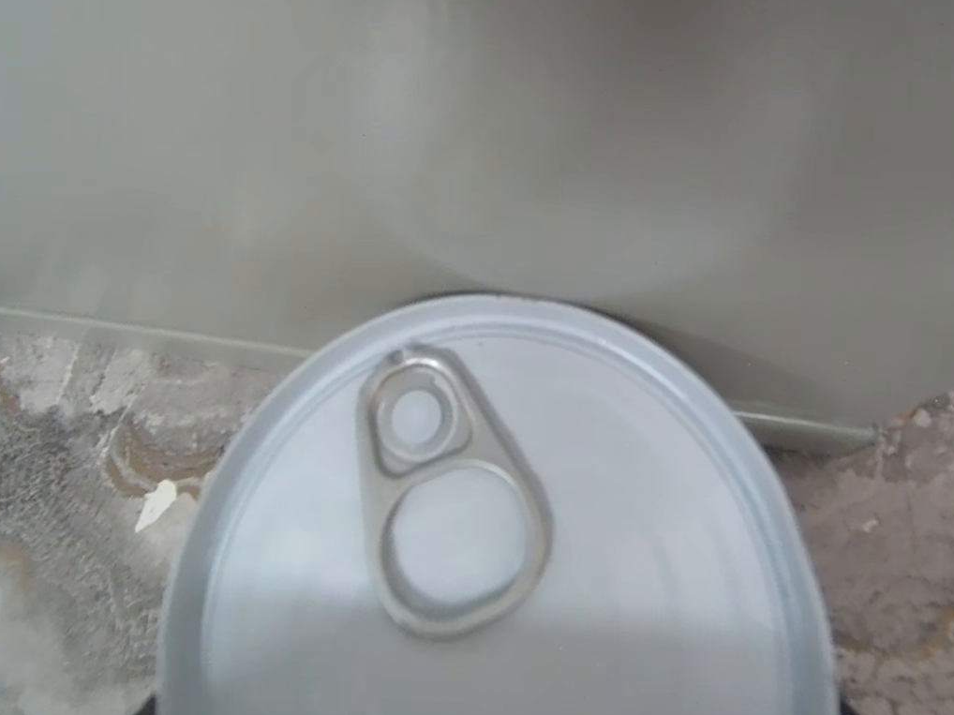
I need to line up with the lid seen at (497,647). How far sideways?
Answer:
0.002 m right.
